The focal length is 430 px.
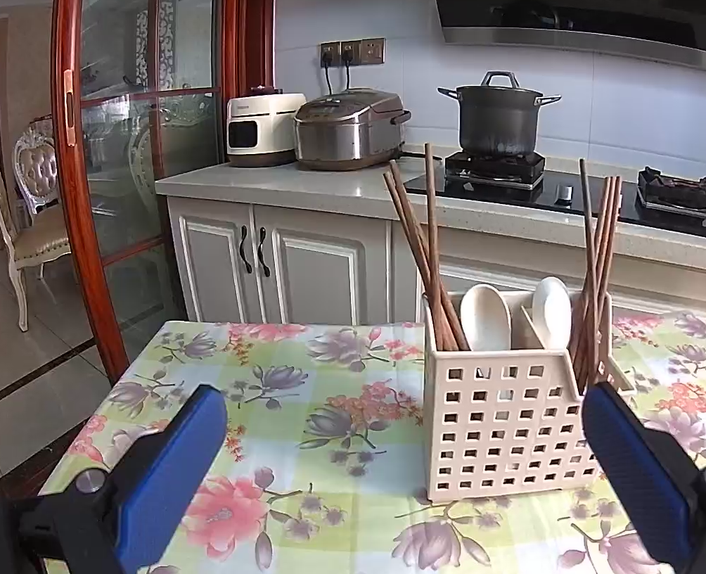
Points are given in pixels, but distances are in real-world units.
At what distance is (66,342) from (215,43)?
166.5 cm

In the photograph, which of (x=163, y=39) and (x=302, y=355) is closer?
(x=302, y=355)

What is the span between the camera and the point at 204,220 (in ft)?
3.860

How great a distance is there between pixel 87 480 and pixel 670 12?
4.162 feet

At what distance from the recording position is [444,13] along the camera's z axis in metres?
1.029

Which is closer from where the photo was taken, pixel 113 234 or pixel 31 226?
pixel 113 234

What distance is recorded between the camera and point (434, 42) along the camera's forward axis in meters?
1.204

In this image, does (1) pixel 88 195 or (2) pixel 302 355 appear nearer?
(2) pixel 302 355

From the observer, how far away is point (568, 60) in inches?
40.11

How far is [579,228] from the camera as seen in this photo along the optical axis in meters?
0.658

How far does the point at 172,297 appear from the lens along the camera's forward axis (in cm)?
158.4

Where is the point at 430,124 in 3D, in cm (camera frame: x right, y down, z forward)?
(24.5, -52.6, 132.4)

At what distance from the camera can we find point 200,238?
3.998 feet

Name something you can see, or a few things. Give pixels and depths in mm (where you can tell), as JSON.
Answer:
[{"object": "floral tablecloth", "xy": [336, 507], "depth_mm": 314}, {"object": "kitchen counter", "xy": [336, 188], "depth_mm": 955}, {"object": "white perforated utensil caddy", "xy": [505, 427], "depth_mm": 268}, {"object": "rice cooker", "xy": [351, 138], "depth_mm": 1101}, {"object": "pot", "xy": [498, 120], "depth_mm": 880}, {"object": "glass sliding door", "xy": [138, 157]}]

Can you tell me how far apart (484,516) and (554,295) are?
18.1cm

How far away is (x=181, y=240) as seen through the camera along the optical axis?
4.191 feet

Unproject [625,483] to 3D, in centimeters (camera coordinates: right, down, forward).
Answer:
(6.1, 4.7, 7.9)

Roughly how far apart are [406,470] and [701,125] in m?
1.238
